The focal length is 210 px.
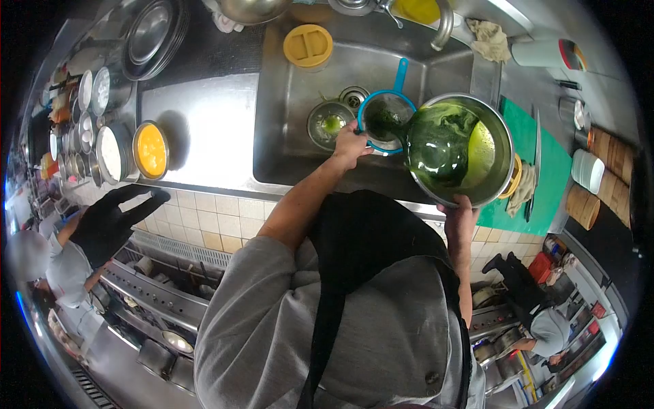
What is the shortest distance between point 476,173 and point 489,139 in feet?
0.32

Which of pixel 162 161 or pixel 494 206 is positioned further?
pixel 494 206

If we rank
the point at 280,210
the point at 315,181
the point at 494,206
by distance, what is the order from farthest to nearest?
the point at 494,206 → the point at 315,181 → the point at 280,210

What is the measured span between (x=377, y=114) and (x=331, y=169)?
0.976 feet

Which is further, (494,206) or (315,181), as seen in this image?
(494,206)

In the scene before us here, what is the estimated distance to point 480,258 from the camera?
202.4cm

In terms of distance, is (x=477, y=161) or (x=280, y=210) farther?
(x=477, y=161)

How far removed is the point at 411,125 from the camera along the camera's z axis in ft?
1.36

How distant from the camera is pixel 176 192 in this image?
1.60m

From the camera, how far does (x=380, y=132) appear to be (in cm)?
60.2

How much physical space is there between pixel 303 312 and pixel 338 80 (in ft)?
2.38

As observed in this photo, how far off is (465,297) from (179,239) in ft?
8.33

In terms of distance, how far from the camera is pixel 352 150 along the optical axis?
1.481ft

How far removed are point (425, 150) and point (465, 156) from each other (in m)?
0.12

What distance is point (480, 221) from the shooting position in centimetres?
52.8

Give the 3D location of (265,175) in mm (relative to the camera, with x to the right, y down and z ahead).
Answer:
(-164, -73, 524)

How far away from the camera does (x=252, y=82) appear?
398mm

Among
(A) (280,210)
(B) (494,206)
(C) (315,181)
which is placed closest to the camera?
(A) (280,210)

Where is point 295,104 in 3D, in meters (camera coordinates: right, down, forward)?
(-0.122, -0.360, 0.701)

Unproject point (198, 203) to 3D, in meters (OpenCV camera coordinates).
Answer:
(-1.181, 0.003, 1.644)

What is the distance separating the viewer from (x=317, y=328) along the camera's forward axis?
0.16m

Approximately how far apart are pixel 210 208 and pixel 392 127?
165.2 cm

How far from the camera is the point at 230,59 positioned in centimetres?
35.8
